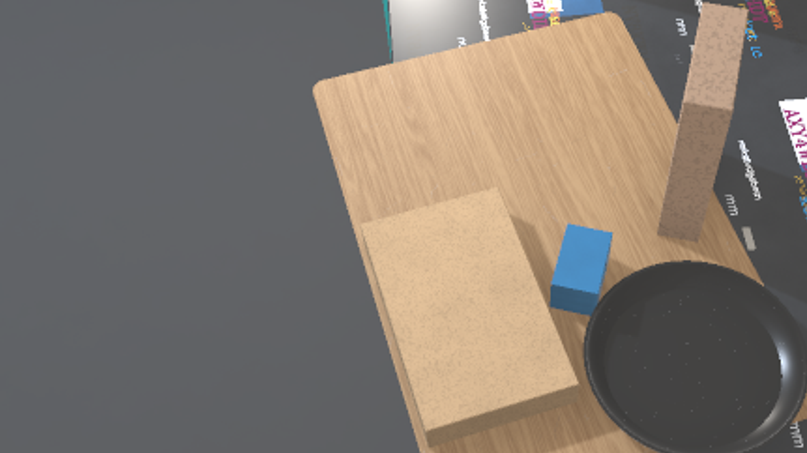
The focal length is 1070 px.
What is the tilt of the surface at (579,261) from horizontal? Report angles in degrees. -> About 0°
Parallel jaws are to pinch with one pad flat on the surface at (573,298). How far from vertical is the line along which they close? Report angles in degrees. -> About 89°
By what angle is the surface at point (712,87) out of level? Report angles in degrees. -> About 0°
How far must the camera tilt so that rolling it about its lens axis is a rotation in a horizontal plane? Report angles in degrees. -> About 35°
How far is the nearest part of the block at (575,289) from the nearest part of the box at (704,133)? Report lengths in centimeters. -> About 5 cm
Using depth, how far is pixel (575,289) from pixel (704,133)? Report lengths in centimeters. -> About 18 cm
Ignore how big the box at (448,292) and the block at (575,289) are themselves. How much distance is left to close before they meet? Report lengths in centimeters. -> About 1 cm
